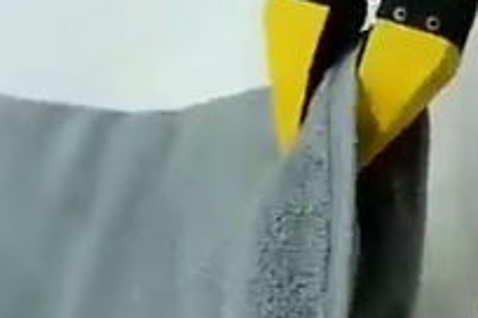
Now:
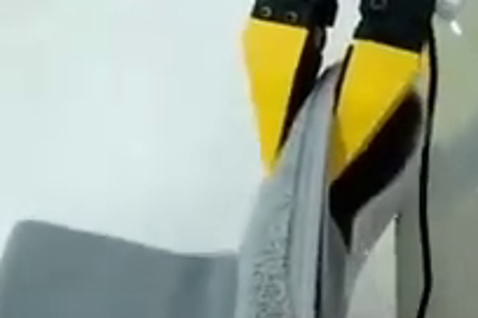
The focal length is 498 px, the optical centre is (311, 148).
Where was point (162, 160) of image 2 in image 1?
[193, 43]
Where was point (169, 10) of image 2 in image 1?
out of view
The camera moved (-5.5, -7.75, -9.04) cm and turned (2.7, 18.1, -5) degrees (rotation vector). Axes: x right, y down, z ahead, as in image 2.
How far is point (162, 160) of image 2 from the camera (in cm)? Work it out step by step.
Match in image 1: (193, 43)
Lens distortion: too large to triangulate
Estimated depth ≈ 38.1 cm
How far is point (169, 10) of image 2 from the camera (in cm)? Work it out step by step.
Match in image 1: out of view, so can't triangulate
Estimated depth ≈ 52.7 cm
